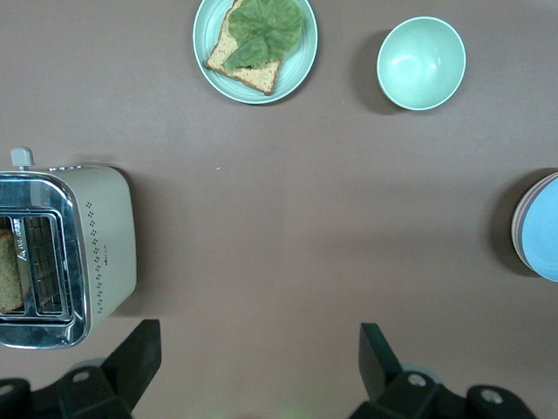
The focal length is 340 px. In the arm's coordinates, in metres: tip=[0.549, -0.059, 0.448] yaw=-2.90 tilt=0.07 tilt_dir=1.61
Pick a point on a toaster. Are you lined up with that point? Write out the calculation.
Toaster: at (66, 216)
Where the gripper would land: (279, 209)
Error right in the image ≈ -0.274 m
Error up in the image ≈ 0.021 m (measured parallel to the ground, though from here the point appears below the landing spot)
Image right, in the arm's axes = (cos(yaw), sin(yaw)) = (cos(-2.90), sin(-2.90)) = (-0.971, -0.239)
Image up, in the arm's axes = (-sin(yaw), cos(yaw)) = (0.239, -0.971)
Move = error right · image right + error up · image up = -0.274 · (-0.971, -0.239) + 0.021 · (0.239, -0.971) = (0.271, 0.045) m
Goal = tip + move = (0.549, -0.059) + (0.271, 0.045) = (0.820, -0.014) m
Distance to move = √(0.271² + 0.045²) = 0.275 m
Lined up (within 0.02 m)? 0.275 ≥ 0.02, so no
